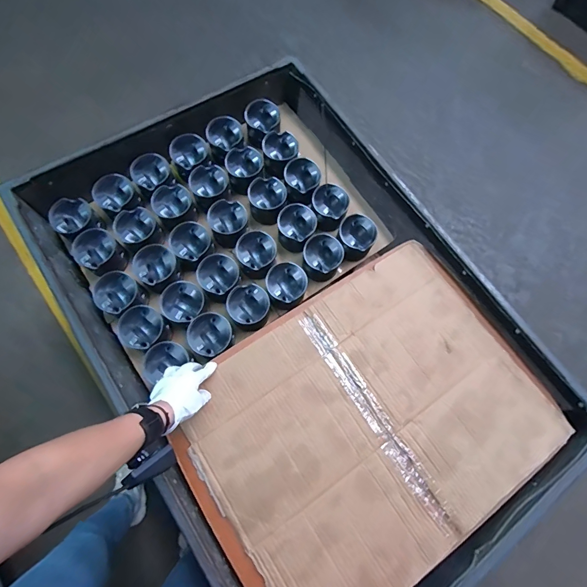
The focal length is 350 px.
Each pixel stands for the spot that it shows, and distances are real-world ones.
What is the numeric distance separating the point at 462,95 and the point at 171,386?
74.82 inches

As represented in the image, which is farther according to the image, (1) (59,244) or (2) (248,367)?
(1) (59,244)

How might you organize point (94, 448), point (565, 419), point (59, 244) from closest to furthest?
point (94, 448) → point (565, 419) → point (59, 244)

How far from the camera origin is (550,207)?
1.580 metres

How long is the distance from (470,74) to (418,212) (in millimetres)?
1436

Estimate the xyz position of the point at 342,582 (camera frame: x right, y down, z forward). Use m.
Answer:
(0.079, 0.473, 0.568)

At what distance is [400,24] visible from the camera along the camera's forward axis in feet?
6.061

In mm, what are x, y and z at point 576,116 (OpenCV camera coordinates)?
(1359, -846, 1685)

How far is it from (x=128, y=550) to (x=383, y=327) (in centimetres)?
96.5

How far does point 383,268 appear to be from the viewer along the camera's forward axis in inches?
30.32

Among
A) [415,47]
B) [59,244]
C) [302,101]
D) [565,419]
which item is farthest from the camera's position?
[415,47]

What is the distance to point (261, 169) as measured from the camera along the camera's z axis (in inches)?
34.33

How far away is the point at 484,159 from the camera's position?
1.640 meters

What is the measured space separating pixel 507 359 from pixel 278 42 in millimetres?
1900

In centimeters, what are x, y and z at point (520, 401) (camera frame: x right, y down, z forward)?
(44.3, 21.2, 67.9)

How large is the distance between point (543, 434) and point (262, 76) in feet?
3.311

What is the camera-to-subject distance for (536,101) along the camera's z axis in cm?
170.7

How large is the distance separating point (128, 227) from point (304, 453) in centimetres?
61.3

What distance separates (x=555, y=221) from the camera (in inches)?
61.80

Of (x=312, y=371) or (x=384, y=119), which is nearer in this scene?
(x=312, y=371)

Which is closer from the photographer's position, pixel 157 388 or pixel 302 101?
pixel 157 388

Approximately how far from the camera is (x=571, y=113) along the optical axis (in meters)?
1.699

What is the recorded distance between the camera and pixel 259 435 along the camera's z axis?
0.642 metres
